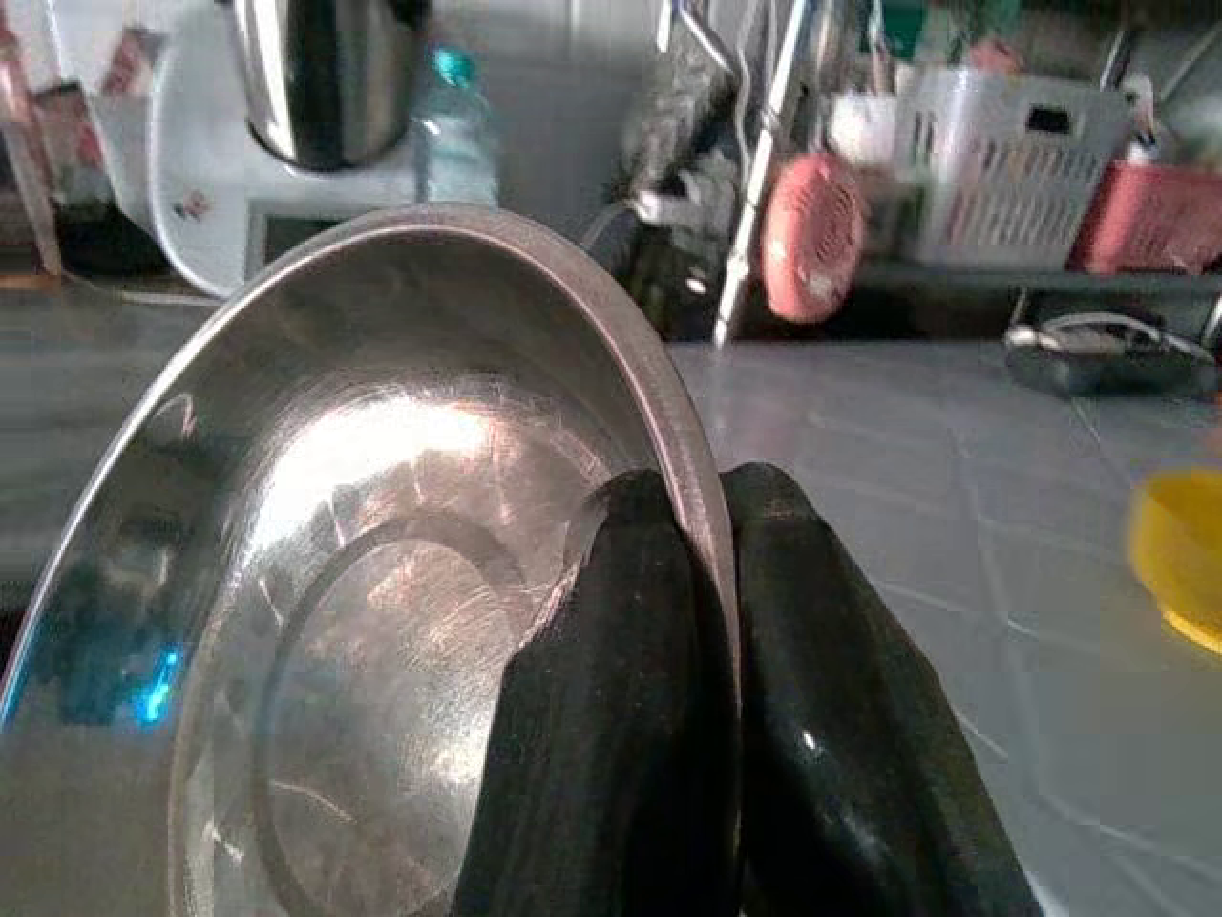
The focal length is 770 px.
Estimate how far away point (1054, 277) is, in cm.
87.9
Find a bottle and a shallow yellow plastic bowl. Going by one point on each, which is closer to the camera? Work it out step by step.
Bottle: pixel (455, 125), depth ≈ 57.8 cm
Shallow yellow plastic bowl: pixel (1177, 507), depth ≈ 34.8 cm
Compare the depths: 34.8 < 57.8
Closer: shallow yellow plastic bowl
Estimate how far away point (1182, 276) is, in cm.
95.3
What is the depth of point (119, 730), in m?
0.163
